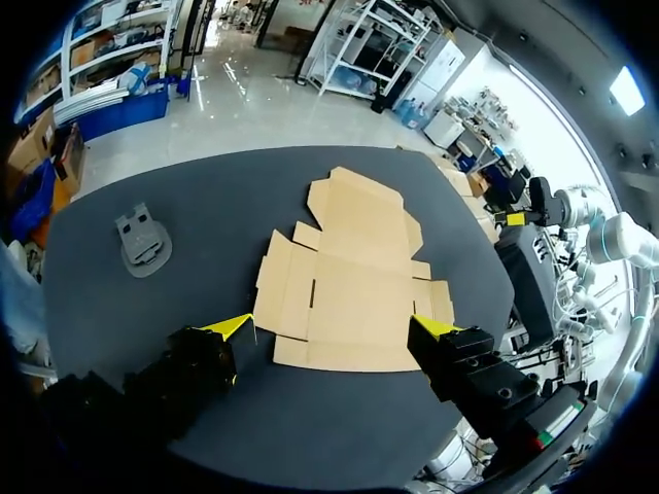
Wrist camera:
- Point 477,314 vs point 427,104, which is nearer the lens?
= point 477,314
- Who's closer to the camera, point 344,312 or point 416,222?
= point 344,312
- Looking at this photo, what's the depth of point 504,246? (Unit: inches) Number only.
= 41.0
